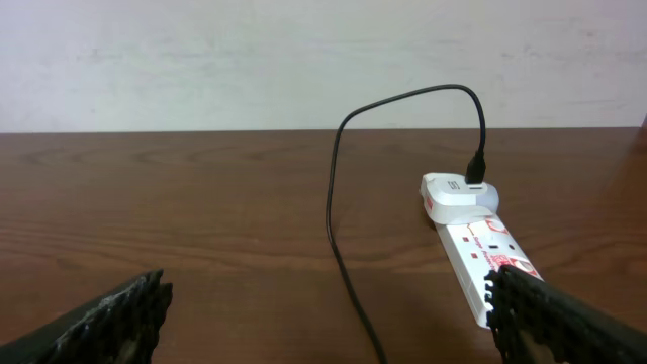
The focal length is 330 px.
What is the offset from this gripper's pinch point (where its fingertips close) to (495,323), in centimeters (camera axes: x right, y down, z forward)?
(4.9, 0.5, -0.4)

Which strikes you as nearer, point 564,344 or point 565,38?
point 564,344

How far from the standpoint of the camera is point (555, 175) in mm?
461

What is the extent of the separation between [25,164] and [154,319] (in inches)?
26.11

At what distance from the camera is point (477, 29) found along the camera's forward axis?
20.80 inches

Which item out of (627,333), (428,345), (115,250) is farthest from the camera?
(115,250)

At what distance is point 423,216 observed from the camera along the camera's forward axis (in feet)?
1.277

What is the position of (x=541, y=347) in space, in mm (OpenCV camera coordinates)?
(51, 39, 75)

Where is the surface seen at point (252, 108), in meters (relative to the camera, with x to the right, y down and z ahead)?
(-0.126, -0.133, 0.606)

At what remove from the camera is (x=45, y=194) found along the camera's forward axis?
0.470 m

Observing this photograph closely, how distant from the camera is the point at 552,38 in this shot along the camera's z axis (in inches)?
20.97

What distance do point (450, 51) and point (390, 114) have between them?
0.143m

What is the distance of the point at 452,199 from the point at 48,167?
631mm

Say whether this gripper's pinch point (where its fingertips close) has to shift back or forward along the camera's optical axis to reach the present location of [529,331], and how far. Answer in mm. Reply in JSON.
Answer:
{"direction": "back", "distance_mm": 18}

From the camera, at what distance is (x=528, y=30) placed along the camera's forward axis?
527mm

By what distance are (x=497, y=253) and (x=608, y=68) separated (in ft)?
1.604

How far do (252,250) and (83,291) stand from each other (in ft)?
0.538

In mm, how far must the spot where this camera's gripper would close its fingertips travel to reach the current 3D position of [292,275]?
235

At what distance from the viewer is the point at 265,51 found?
0.553m

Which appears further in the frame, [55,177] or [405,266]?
[55,177]

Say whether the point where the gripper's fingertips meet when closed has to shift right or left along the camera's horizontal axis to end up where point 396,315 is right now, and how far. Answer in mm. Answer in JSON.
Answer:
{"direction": "right", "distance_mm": 65}

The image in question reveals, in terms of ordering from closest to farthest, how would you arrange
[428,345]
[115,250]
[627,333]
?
[627,333], [428,345], [115,250]

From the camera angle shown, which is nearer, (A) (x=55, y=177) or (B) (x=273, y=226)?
(B) (x=273, y=226)

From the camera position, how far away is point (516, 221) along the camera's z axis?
0.377 m

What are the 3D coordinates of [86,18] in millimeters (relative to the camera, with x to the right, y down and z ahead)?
(-385, -266, 534)

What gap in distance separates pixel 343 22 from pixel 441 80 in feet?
0.644

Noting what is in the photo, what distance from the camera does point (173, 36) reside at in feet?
1.787
